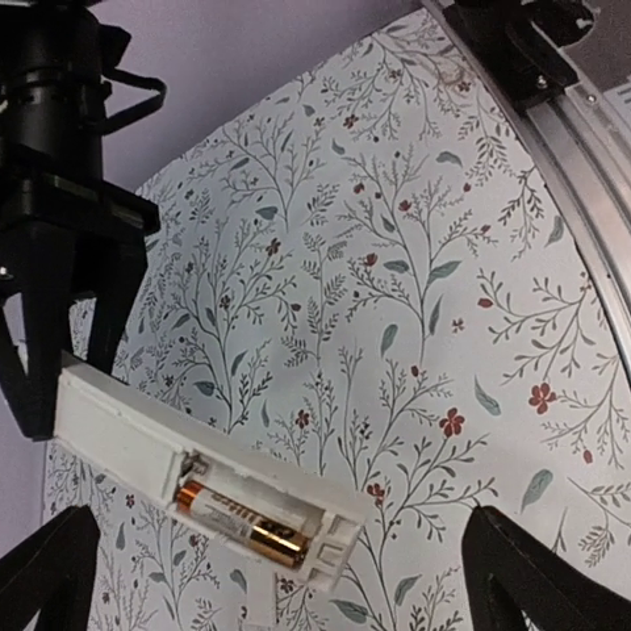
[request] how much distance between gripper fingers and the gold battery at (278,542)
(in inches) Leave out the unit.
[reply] 1.1
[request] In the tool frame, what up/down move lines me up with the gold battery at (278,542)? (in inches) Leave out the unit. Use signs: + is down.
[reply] 0.9
